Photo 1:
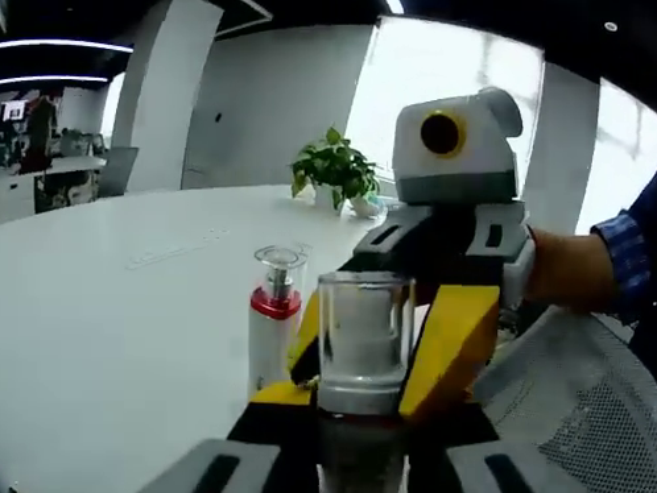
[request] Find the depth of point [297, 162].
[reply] Around 1.26 metres.
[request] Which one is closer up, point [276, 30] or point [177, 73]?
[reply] Point [177, 73].
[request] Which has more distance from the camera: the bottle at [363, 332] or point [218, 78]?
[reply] Point [218, 78].
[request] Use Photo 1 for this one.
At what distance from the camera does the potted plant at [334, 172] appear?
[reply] Around 1.12 metres.
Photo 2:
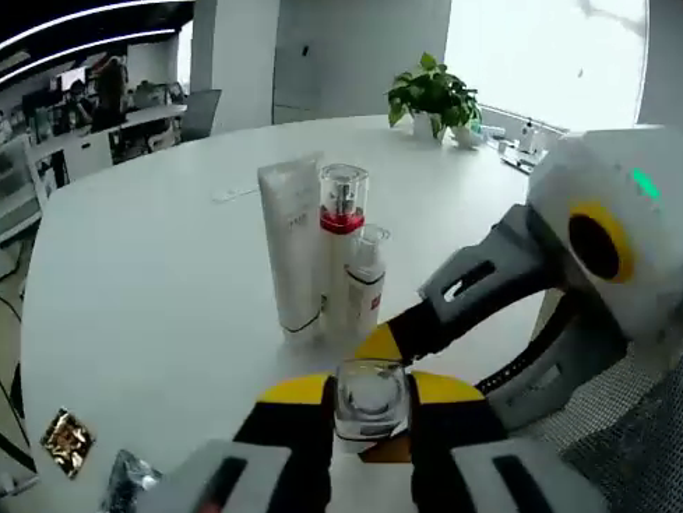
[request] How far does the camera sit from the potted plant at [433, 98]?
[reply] Around 0.99 metres.
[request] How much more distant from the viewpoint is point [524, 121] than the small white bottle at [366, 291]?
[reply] Around 1.59 metres.
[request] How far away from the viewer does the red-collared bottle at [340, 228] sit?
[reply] Around 0.25 metres.
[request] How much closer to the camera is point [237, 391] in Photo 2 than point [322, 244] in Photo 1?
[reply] 0.57 metres.
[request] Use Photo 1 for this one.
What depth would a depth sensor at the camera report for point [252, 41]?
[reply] Around 3.01 metres.
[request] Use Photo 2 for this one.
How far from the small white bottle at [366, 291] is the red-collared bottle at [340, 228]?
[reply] Around 0.06 metres.
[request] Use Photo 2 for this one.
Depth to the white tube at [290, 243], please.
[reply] Around 0.21 metres.
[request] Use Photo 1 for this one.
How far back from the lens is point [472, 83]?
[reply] Around 2.07 metres.
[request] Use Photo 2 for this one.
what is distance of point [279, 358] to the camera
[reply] Around 0.28 metres.
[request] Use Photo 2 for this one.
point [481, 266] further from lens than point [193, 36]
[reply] No.
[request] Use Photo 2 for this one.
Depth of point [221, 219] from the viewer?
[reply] Around 0.50 metres.
